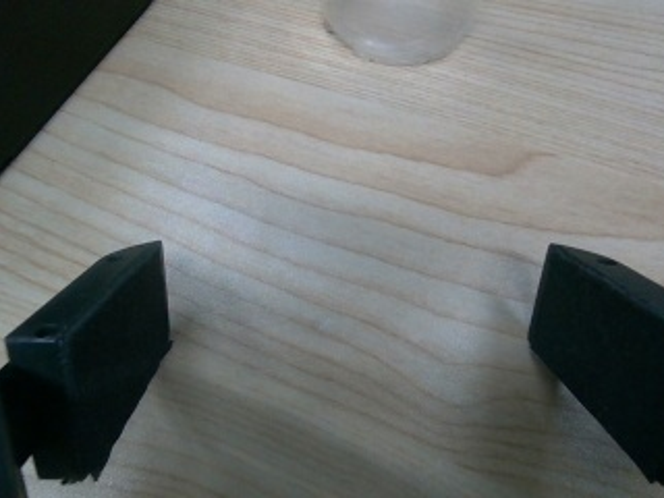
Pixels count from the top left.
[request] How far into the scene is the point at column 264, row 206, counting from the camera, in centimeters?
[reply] 11.5 cm
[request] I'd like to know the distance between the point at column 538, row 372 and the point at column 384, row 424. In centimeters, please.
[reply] 3.5 cm
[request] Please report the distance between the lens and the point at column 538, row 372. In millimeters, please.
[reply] 99 mm
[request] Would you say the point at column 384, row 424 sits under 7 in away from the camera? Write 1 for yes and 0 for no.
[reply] 1
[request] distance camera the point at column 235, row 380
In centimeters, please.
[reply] 9.5 cm
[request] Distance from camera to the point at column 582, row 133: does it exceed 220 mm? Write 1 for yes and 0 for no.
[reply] 0
